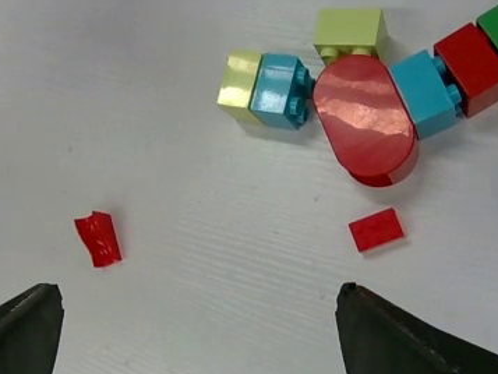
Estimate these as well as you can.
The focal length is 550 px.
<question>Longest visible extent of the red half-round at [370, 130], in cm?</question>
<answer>6.6</answer>
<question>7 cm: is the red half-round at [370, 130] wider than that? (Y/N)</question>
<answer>N</answer>
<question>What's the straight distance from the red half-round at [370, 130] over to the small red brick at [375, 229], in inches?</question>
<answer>2.0</answer>
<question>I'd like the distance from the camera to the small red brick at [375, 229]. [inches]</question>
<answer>10.9</answer>
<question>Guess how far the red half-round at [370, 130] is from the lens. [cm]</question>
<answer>26.2</answer>
